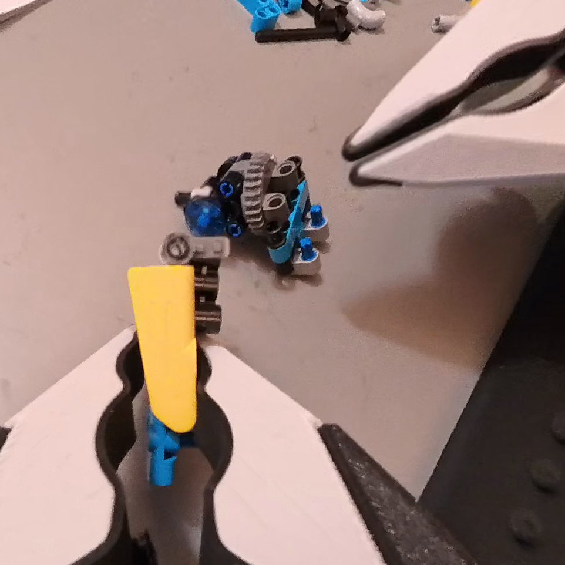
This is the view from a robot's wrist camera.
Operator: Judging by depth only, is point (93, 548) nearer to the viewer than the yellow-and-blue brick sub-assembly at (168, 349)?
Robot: yes
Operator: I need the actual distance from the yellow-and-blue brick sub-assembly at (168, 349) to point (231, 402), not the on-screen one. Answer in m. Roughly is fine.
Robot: ~0.02 m
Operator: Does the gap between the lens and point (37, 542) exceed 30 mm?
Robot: yes
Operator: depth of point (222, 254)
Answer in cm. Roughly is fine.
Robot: ~12 cm
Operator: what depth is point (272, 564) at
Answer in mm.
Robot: ~63 mm
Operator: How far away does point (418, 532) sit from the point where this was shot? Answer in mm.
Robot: ~74 mm
